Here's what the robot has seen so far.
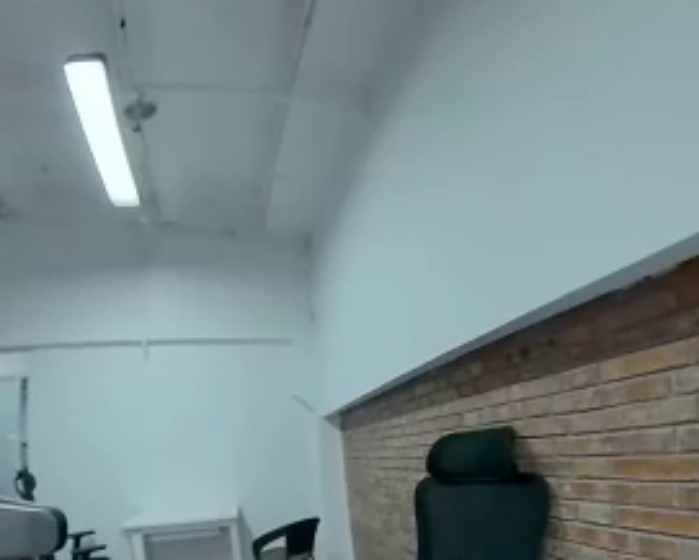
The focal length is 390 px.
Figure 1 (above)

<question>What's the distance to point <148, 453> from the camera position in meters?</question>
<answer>3.05</answer>
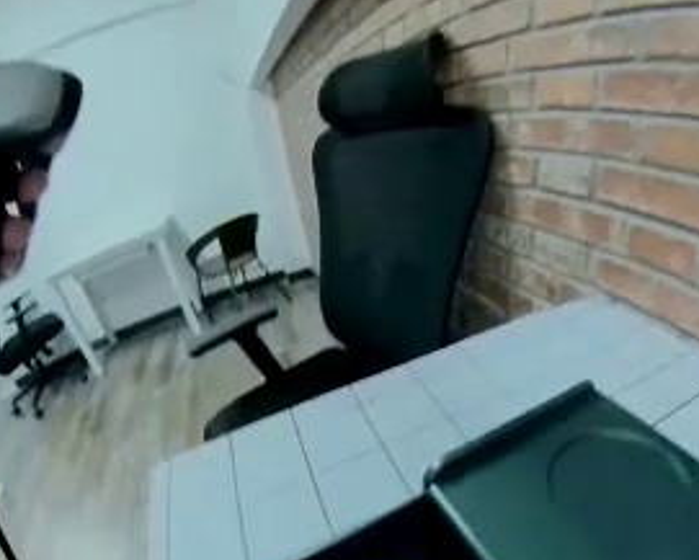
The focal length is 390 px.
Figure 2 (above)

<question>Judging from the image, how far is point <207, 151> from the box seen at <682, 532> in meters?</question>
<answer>3.34</answer>
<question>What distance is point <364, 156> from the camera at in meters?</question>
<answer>0.89</answer>
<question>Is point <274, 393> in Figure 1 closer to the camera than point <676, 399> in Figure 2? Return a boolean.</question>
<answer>false</answer>
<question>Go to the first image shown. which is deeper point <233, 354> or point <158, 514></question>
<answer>point <233, 354></answer>
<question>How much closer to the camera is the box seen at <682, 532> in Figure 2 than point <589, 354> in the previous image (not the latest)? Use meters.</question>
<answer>0.68</answer>
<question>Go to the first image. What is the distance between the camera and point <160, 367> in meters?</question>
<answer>3.38</answer>
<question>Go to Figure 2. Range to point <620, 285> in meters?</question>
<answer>0.46</answer>
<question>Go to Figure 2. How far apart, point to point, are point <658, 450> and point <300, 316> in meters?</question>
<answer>2.51</answer>
